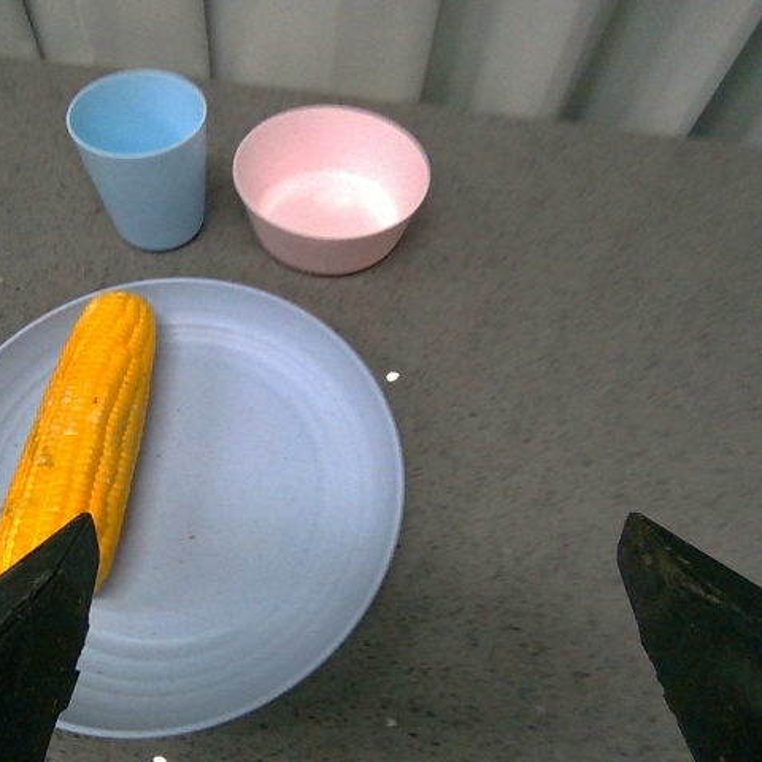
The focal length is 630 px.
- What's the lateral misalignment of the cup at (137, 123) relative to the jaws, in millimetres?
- It comes to 104 millimetres left.
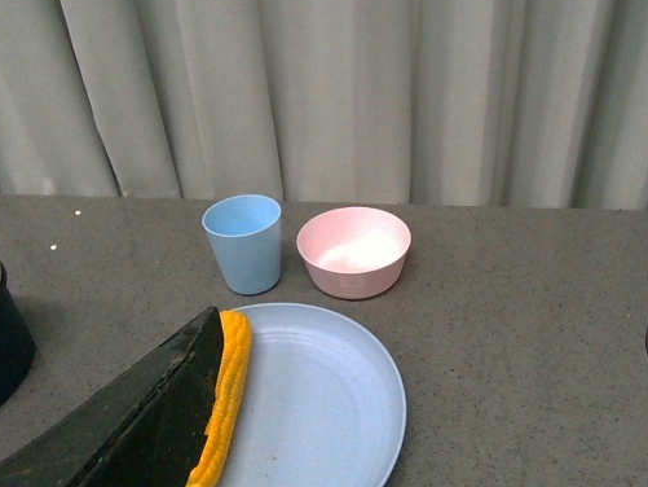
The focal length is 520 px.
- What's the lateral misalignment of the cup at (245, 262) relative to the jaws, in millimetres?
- It comes to 143 millimetres left.
